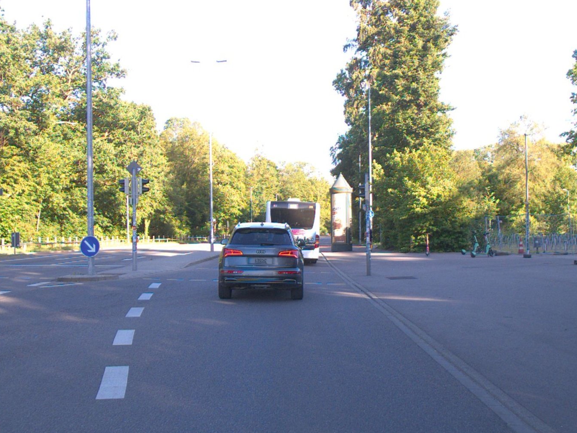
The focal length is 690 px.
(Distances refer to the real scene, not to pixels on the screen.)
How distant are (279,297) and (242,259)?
136 centimetres

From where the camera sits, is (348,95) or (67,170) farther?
(348,95)

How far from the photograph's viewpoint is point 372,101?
6558cm

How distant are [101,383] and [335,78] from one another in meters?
75.6

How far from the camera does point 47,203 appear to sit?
2544 inches

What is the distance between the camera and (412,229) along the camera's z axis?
4367cm

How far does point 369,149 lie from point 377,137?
1.35 m

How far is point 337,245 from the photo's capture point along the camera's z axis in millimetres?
49658

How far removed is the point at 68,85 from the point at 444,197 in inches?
1615

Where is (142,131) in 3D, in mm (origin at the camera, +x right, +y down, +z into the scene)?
(-16726, -9212, 79012)

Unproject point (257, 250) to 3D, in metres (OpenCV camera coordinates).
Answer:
(-0.64, 0.65, 14.16)

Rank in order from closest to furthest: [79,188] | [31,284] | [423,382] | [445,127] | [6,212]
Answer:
[423,382]
[31,284]
[6,212]
[445,127]
[79,188]

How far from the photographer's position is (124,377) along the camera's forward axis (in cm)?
689

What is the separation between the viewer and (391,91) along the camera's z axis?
60102 millimetres

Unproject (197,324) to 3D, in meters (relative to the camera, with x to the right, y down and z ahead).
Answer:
(-1.40, 1.58, 10.61)

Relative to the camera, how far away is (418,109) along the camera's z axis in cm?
5982

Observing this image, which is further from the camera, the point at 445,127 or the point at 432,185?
the point at 445,127

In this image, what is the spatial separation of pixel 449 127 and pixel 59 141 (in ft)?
136

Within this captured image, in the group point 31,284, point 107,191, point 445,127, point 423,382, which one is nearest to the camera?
point 423,382

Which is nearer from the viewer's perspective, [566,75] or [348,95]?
[566,75]

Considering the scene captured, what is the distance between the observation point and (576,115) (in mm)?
63888

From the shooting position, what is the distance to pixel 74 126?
76.2 metres

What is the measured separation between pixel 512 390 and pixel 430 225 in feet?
121
